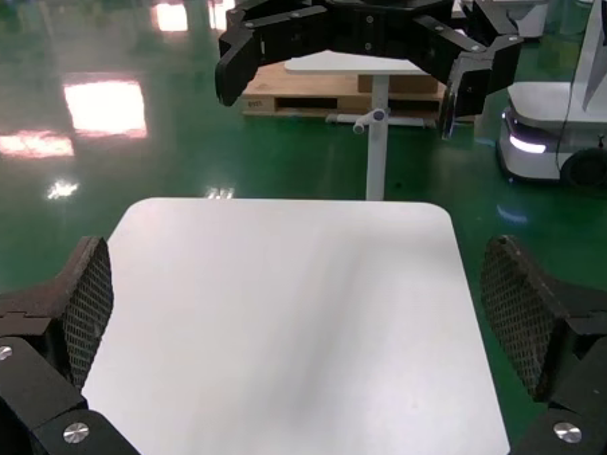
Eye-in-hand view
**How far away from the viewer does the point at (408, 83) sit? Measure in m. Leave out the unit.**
2.456

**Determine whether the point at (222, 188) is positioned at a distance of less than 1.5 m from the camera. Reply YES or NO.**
NO

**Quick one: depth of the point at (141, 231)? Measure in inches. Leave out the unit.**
36.6

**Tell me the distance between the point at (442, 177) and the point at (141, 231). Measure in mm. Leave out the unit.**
1428

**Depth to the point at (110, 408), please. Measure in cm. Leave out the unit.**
65.0

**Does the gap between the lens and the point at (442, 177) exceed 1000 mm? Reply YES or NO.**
YES

